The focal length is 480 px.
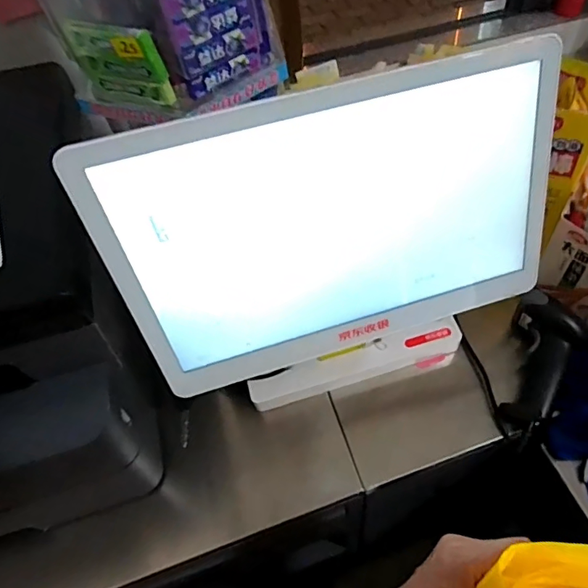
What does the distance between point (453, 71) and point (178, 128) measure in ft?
0.661

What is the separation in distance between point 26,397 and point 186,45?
0.309m

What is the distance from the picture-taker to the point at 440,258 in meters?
0.433

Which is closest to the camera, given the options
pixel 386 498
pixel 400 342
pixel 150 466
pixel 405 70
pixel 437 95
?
pixel 405 70

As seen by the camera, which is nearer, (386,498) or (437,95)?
(437,95)

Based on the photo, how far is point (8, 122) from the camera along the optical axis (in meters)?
0.479

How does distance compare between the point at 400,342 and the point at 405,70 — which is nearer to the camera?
the point at 405,70

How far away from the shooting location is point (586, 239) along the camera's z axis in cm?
48.4

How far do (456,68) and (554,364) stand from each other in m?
0.344

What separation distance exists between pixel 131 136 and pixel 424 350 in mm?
381

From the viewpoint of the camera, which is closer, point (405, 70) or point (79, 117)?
point (405, 70)

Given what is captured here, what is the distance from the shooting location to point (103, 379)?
402mm

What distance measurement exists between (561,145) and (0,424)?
580 mm

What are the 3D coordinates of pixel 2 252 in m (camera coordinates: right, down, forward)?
(-0.210, -0.030, 0.377)

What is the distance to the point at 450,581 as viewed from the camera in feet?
0.913

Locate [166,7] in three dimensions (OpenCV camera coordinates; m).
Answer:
(-0.093, -0.215, 0.378)

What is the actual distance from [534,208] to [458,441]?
0.850 ft

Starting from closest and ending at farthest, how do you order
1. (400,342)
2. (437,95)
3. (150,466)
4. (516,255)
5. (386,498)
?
1. (437,95)
2. (516,255)
3. (150,466)
4. (400,342)
5. (386,498)

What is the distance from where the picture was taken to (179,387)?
1.463ft

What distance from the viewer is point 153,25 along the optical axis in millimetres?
401

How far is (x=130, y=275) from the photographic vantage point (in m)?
0.390

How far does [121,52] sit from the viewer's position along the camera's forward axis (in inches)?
15.89

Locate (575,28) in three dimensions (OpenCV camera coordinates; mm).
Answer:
(1299, -1216, 2104)
